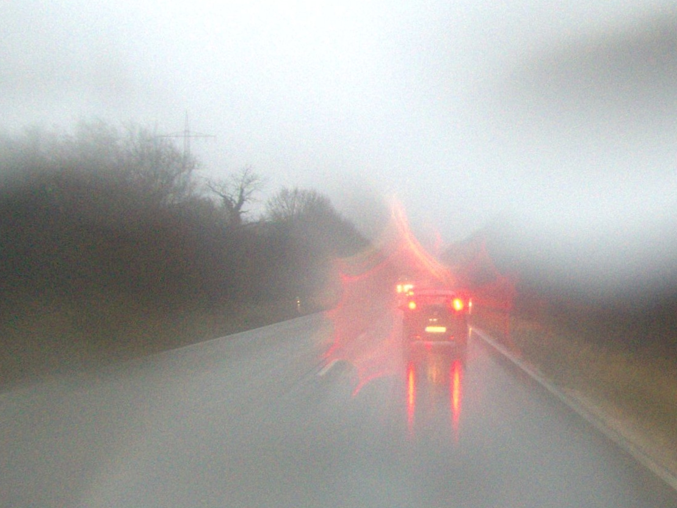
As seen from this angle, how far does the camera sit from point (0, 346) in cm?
2220

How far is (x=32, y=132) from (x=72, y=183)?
249 cm

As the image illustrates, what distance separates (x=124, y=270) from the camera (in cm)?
3255

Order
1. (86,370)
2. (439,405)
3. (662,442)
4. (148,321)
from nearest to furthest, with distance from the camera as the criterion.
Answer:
(662,442), (86,370), (439,405), (148,321)

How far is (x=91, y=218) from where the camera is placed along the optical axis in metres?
31.6

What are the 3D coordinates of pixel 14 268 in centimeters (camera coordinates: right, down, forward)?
(-781, 36, 2493)

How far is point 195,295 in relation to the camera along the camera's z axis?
142 feet

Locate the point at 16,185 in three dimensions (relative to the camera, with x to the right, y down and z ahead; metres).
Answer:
(-8.00, -1.62, 25.74)

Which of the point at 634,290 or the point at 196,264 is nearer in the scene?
the point at 634,290

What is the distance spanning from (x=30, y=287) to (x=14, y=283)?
113cm

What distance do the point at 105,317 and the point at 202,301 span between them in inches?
510

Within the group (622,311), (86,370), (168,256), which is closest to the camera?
(86,370)

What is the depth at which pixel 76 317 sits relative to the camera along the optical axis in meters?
28.8

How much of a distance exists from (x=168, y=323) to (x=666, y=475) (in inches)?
1143

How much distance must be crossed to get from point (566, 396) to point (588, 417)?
2.03 meters

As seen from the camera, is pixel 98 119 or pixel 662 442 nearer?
pixel 662 442

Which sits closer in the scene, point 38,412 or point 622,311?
point 38,412

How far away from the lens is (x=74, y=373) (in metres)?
16.7

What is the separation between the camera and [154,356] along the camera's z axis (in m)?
21.5

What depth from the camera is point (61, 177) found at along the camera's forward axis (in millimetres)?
30338

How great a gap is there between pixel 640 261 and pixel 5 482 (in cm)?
2602

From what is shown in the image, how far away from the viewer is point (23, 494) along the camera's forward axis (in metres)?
7.41

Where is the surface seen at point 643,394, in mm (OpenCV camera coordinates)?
(4495, 1978, 14142)
